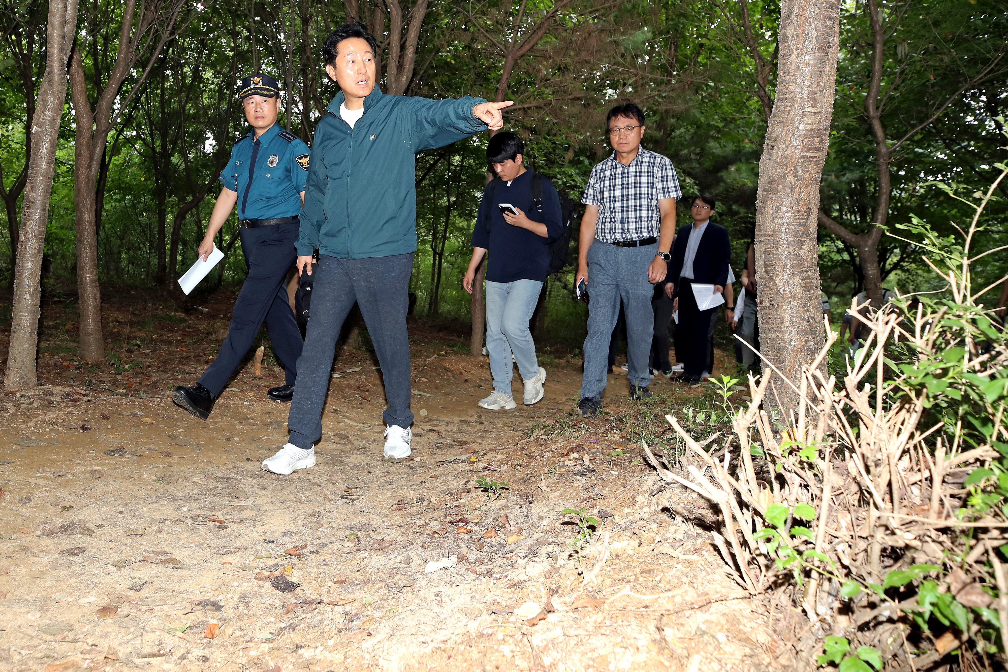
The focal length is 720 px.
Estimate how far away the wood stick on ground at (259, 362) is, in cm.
673.0
